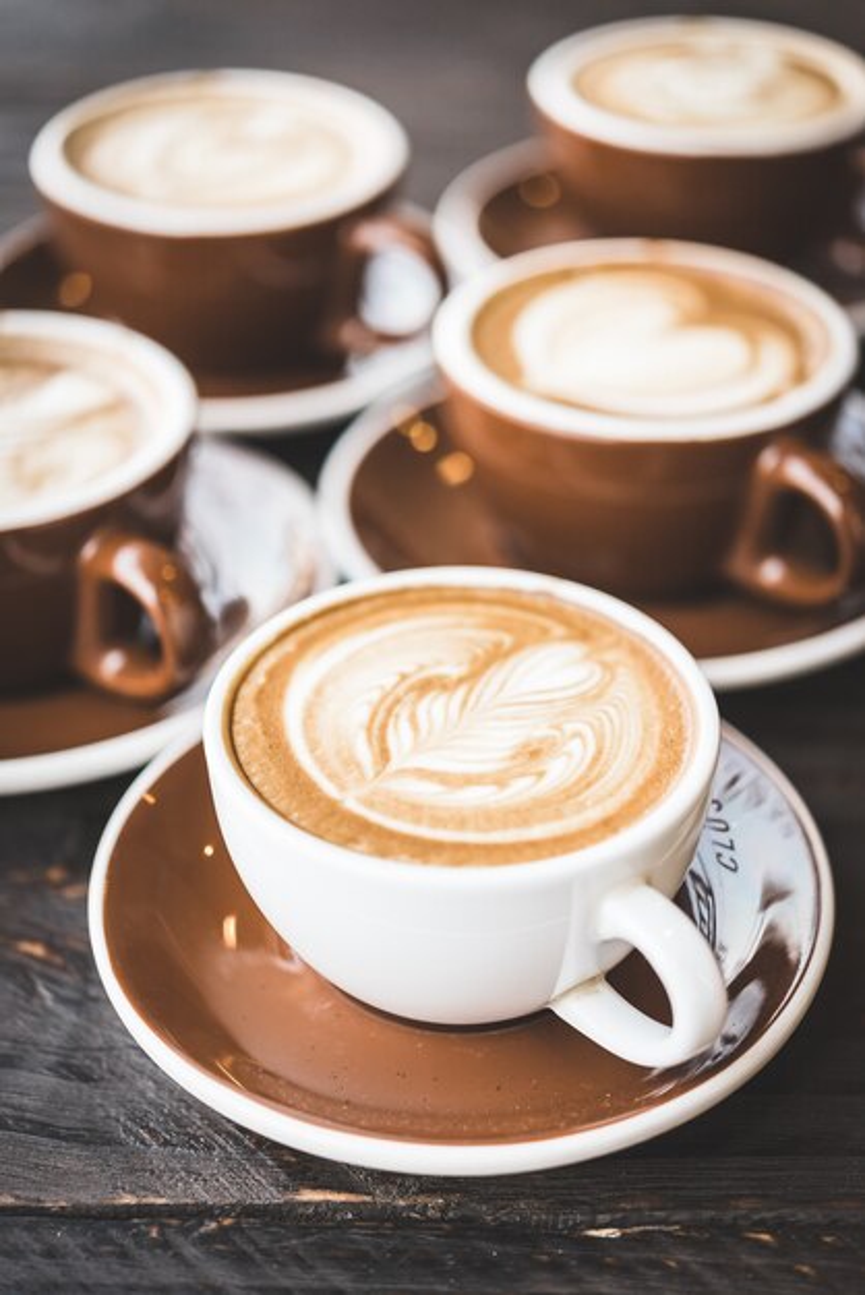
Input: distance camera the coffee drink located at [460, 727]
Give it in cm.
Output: 51.0 cm
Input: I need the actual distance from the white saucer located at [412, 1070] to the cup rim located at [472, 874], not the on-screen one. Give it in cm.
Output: 5.0 cm
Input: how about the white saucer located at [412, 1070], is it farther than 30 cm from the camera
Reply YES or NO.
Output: YES
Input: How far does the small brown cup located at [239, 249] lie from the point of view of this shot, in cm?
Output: 72.2 cm
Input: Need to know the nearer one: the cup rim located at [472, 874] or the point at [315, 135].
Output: the cup rim located at [472, 874]
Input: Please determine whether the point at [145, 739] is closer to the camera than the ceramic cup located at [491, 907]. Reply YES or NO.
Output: NO
